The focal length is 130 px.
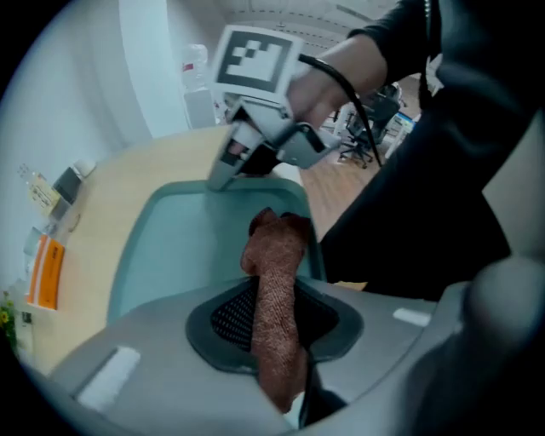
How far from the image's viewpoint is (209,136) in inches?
12.01

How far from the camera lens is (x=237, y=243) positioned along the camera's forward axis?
143 millimetres

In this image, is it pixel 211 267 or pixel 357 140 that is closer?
pixel 211 267

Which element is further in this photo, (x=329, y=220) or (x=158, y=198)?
(x=329, y=220)

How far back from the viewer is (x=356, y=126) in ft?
4.55

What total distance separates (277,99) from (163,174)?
0.26 metres

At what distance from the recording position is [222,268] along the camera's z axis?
4.96 inches

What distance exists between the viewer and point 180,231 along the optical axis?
145mm

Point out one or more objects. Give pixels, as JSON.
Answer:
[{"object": "rust-brown cloth", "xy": [278, 281]}]

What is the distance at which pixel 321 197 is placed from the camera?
4.183 feet

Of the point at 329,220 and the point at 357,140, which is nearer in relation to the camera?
the point at 329,220

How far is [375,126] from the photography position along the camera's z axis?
1247mm

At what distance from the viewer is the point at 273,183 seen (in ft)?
0.61

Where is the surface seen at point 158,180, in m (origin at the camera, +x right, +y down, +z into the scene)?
(-0.225, -0.070, 0.201)

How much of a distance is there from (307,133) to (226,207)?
0.14 meters

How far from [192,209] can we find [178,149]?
23.4 centimetres

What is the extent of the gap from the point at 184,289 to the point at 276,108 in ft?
0.64

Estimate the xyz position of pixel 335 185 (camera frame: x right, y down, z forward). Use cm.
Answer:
(75.0, -35.7, 140.6)
